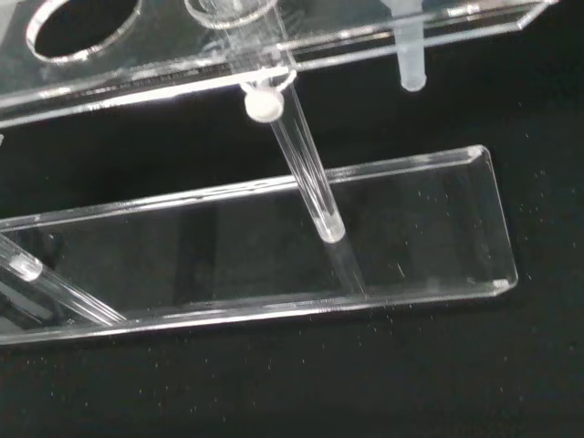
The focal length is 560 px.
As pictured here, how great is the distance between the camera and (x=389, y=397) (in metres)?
0.291

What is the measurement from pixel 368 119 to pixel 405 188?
6.7cm

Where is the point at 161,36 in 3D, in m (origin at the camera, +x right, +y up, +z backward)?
(-0.044, 0.061, -0.187)

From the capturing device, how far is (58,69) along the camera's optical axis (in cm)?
19.1

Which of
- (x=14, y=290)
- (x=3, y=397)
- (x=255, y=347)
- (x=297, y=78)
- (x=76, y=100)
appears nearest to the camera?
(x=76, y=100)

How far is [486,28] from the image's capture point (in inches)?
6.36

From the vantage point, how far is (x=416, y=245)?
0.328 meters

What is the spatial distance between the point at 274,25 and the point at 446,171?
0.662ft

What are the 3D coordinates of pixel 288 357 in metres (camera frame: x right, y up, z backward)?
(-0.003, -0.077, -0.315)

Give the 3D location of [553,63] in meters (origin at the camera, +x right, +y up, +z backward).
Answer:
(0.172, 0.104, -0.374)

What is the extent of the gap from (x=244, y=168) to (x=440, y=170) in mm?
134

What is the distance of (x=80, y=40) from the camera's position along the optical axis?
0.198 m

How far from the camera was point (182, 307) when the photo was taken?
346 millimetres

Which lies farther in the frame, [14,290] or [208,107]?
[208,107]

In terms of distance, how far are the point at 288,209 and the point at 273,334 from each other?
8.4cm

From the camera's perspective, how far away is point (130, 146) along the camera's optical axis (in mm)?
430

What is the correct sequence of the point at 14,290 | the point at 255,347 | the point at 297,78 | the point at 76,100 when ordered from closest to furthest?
the point at 76,100, the point at 255,347, the point at 14,290, the point at 297,78

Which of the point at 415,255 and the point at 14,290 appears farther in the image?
the point at 14,290

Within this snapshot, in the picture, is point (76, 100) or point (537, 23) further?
point (537, 23)

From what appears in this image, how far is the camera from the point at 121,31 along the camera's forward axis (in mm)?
194

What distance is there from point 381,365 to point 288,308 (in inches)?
2.48

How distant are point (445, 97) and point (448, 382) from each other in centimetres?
19.3

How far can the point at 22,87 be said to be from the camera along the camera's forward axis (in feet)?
0.629
